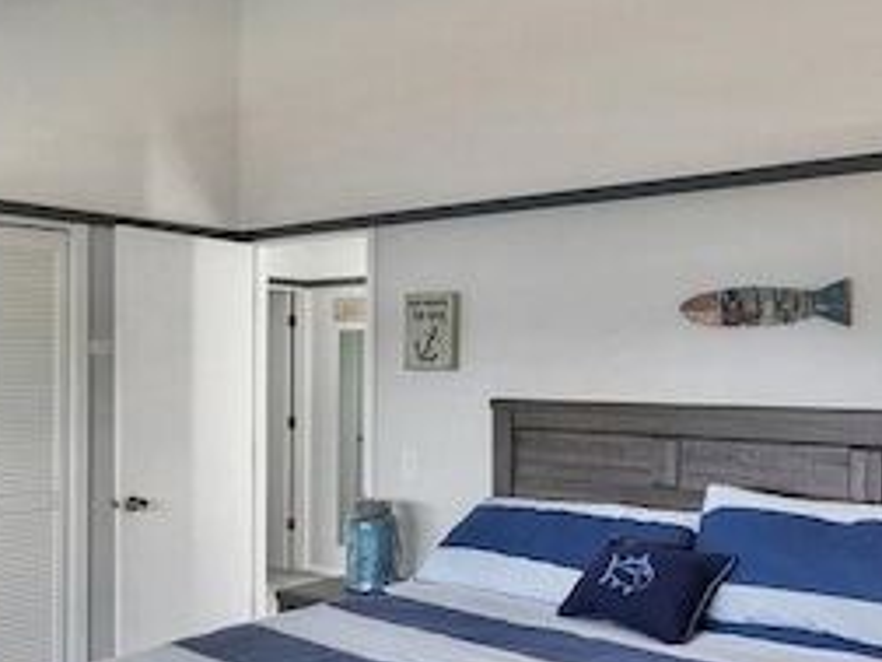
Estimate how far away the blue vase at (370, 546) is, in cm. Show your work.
Opposite edges: (370, 499), (370, 594)
True size ≈ 36.9 cm
Size in pixels = 594 - 499 = 95 px
Focal length ≈ 1060 px
Depth = focal length · true size / size in pixels = 1060 · 36.9 / 95 = 411.7 cm
